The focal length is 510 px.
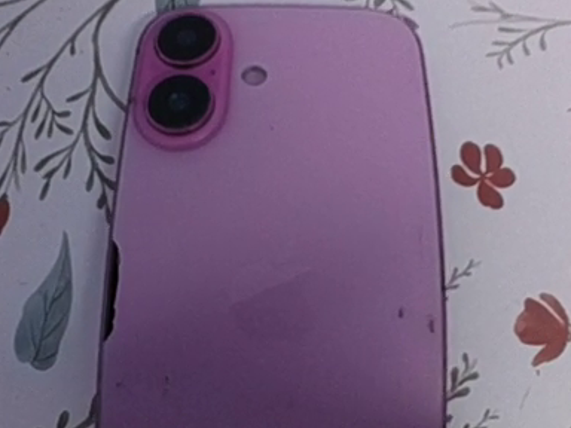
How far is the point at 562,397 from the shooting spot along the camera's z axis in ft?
0.331

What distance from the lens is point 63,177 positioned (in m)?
0.115

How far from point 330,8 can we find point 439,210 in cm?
5.7

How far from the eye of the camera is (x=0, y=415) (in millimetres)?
97

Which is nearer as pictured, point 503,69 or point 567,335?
point 567,335

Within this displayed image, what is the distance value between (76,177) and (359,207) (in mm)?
67

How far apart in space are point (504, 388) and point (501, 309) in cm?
1.8

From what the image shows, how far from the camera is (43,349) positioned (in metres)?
0.102

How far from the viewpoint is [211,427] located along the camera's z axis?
92mm

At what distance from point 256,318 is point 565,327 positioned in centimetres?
7.3

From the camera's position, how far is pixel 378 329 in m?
0.097

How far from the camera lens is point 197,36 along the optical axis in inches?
4.45

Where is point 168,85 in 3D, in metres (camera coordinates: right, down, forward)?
(-0.026, -0.029, 0.109)

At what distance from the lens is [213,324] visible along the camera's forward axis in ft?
0.318

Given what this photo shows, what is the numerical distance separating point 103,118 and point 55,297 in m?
0.046

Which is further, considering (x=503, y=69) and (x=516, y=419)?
(x=503, y=69)

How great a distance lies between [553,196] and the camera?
0.378ft

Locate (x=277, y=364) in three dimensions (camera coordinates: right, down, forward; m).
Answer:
(-0.001, 0.029, 0.095)

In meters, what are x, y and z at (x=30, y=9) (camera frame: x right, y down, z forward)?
(-0.076, -0.062, 0.130)

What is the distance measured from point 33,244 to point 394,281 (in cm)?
8.2
